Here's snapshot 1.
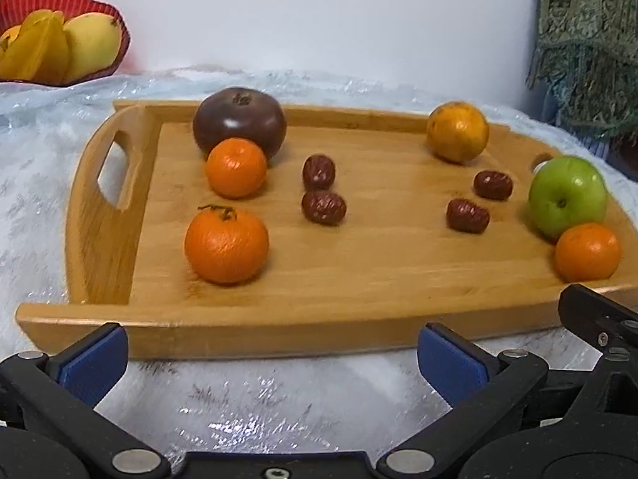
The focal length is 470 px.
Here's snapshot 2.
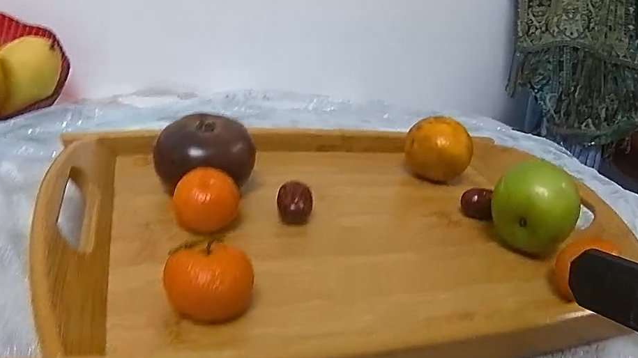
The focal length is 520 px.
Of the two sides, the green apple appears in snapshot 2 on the right.
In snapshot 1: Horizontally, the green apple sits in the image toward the right.
